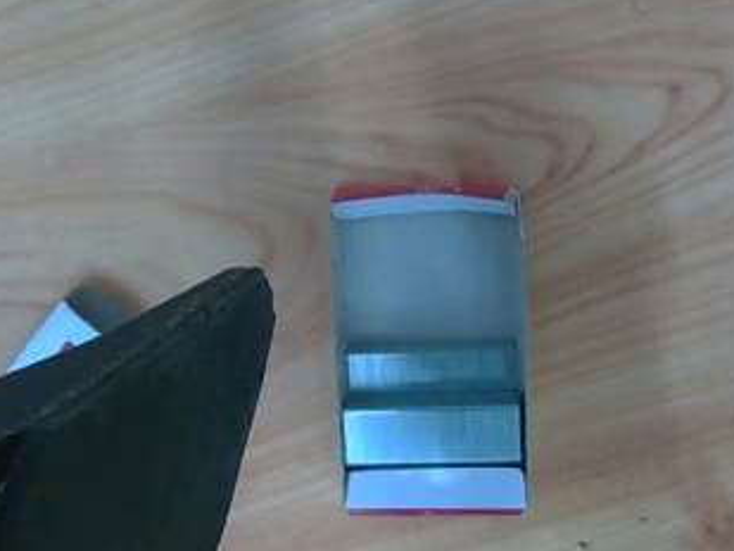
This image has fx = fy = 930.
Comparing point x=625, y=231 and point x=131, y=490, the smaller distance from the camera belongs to point x=131, y=490.
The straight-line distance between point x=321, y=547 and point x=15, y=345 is 3 in.
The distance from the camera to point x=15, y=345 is 9 in.
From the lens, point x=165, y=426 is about 5 in away.
